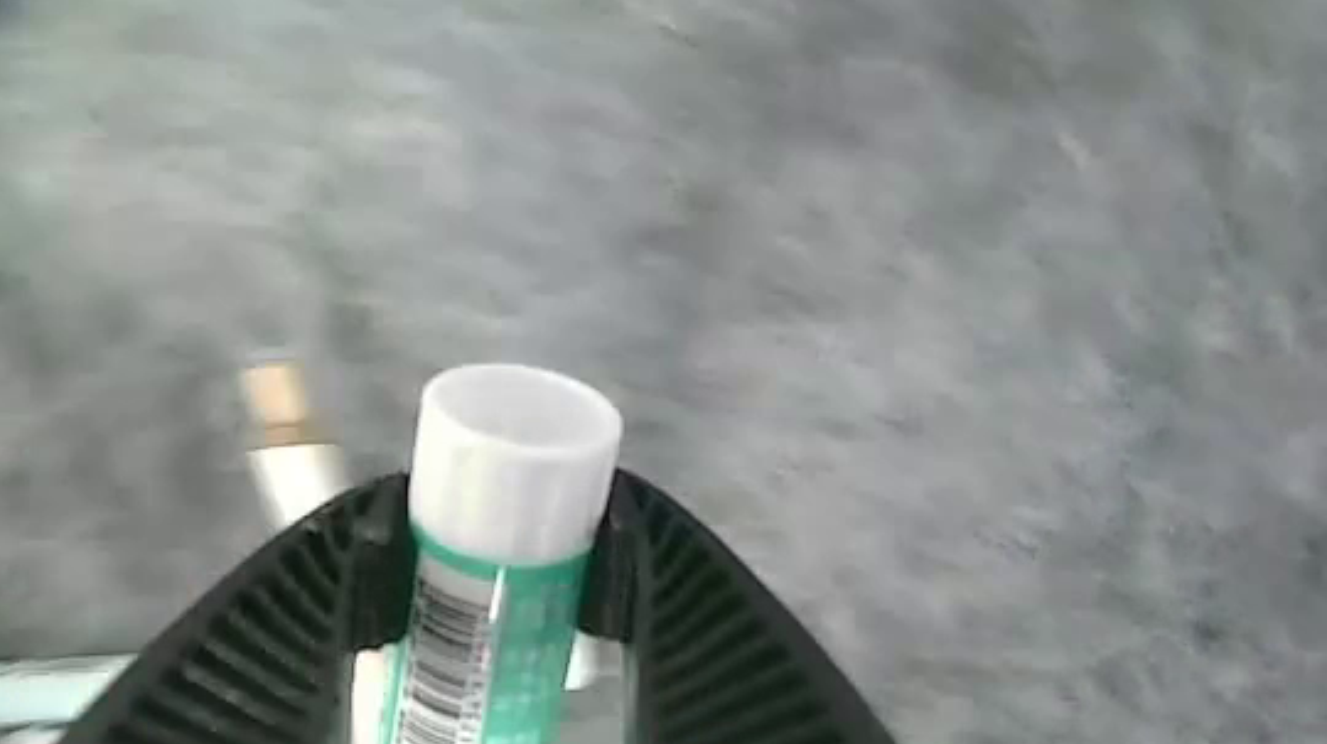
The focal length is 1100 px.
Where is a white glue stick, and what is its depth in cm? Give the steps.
Pixel: (517, 440)
Opposite edges: (407, 636), (567, 663)
Size in pixels = sqrt((567 - 407)**2 + (663 - 636)**2) = 162 px
Physical size ~ 1.8 cm
Depth = focal length * physical size / size in pixels = 1100 * 1.8 / 162 = 12.2 cm
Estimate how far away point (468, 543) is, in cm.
11.7
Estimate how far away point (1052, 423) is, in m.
0.180
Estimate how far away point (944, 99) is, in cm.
17.6
